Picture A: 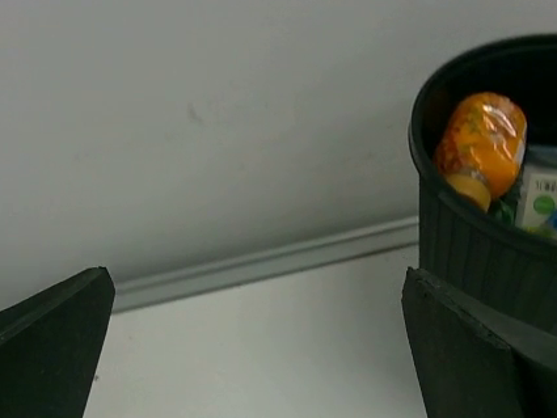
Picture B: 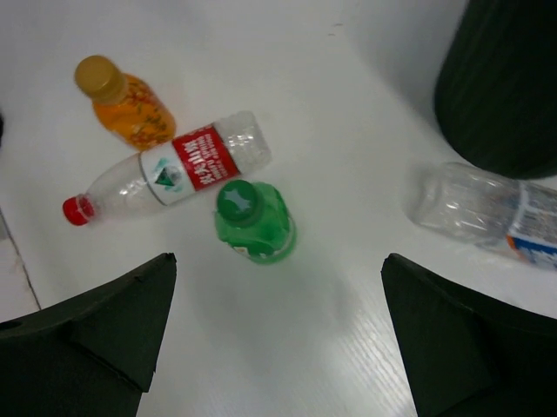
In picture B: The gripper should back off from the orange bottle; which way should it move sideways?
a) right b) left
a
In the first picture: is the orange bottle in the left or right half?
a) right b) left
a
